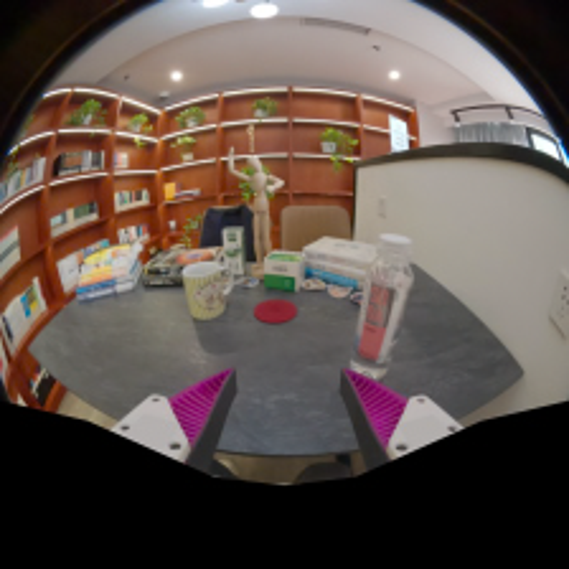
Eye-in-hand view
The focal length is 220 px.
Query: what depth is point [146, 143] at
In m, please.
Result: 1.773 meters
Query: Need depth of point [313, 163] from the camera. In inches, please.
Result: 85.7 inches
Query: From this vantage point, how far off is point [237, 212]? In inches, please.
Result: 46.7 inches
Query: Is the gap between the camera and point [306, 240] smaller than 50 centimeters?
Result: No
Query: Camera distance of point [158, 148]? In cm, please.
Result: 187.1 centimeters
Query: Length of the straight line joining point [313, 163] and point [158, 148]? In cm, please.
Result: 181.1 centimeters
